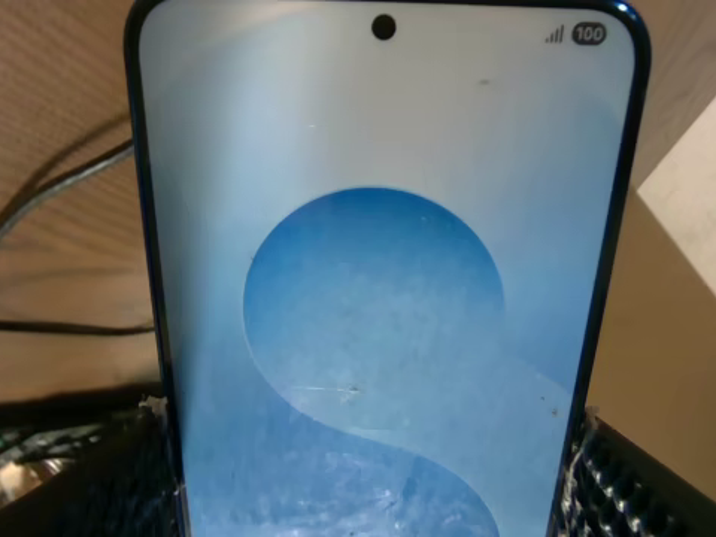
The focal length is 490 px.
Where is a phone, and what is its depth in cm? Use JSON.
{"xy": [384, 142], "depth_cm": 7.2}
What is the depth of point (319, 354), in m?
0.08
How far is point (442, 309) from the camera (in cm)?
8.0
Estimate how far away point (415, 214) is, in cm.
7.5
